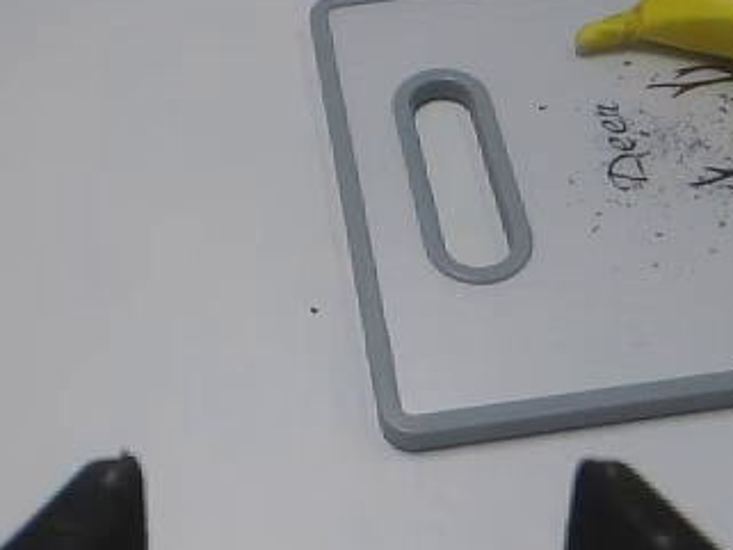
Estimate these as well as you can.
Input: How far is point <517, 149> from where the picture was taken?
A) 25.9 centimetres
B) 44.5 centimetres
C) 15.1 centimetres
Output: B
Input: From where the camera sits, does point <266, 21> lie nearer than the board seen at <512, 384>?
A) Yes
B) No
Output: B
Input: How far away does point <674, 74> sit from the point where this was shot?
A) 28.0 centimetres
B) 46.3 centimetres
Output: B
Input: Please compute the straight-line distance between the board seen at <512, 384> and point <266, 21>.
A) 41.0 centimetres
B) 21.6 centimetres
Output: B
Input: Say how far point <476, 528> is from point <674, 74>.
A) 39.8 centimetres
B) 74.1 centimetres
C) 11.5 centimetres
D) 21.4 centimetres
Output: D
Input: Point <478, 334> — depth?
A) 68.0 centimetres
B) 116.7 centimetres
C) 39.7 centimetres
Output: C
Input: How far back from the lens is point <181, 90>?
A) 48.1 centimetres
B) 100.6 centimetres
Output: A
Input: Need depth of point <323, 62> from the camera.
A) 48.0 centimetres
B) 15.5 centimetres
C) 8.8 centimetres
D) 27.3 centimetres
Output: A
